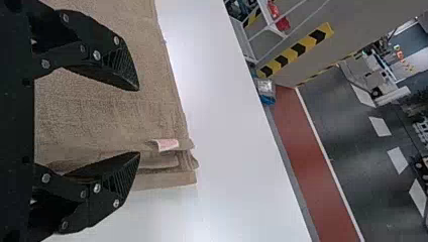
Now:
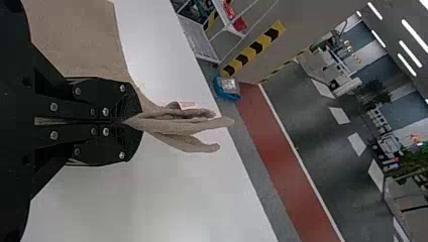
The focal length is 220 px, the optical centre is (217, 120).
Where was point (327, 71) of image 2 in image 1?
[370, 77]
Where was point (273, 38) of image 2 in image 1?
[318, 41]
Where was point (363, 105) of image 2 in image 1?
[409, 117]
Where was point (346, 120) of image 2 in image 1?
[387, 132]
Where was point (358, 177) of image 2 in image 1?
[397, 198]
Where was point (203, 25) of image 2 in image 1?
[243, 23]
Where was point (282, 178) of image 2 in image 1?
[312, 191]
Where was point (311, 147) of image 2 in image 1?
[346, 160]
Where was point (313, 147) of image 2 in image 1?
[348, 160]
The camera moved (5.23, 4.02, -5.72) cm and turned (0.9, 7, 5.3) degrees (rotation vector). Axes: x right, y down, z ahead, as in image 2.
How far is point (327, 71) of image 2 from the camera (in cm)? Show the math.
Same point in image 1: (370, 77)
Lens distortion: small
Without the rotation = (370, 77) rotated by (-0.9, -7, -5.3) degrees = (329, 72)
Parallax in x = 329 - 327 = 2 px, too small to triangulate
Depth by eye ≈ 736.3 cm
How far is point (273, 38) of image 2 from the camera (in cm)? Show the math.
Same point in image 1: (318, 41)
Lens distortion: small
Without the rotation = (318, 41) rotated by (-0.9, -7, -5.3) degrees = (280, 41)
Parallax in x = 280 - 273 = 7 px, too small to triangulate
Depth by eye ≈ 206.7 cm
